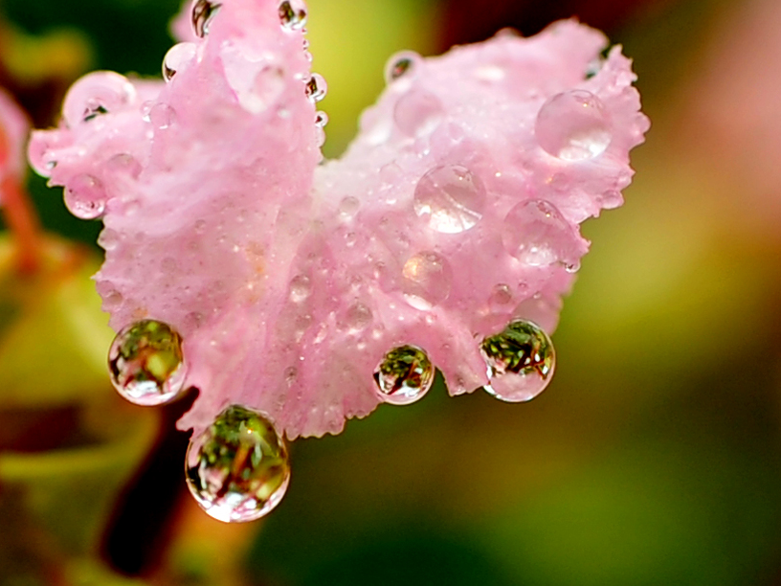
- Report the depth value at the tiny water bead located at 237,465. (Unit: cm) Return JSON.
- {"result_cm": 6.3}
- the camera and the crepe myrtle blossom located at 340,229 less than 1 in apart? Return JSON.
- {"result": false}
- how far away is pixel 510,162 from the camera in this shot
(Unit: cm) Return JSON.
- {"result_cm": 6.6}
